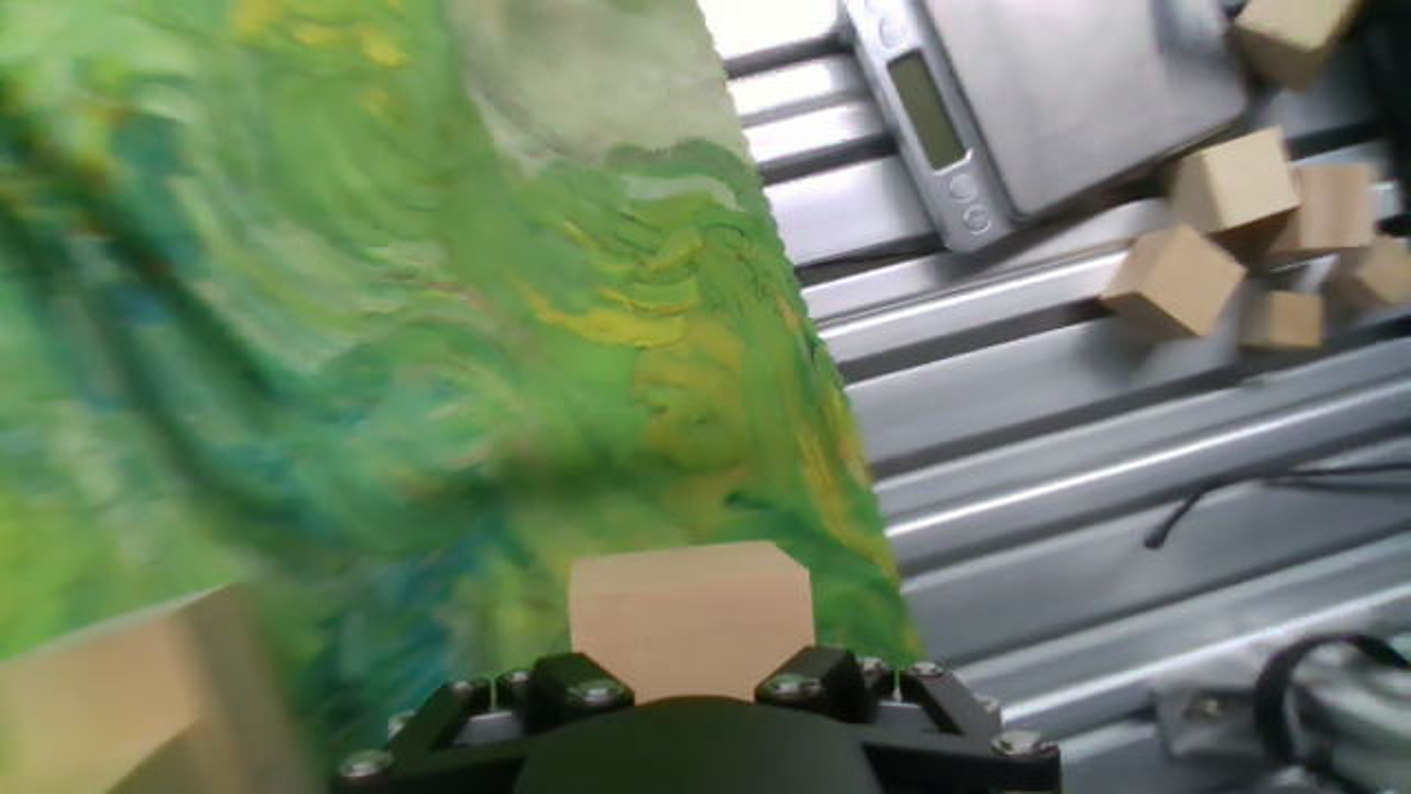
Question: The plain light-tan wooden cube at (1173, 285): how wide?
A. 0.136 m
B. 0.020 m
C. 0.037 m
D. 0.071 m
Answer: C. 0.037 m

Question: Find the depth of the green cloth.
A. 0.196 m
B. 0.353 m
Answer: B. 0.353 m

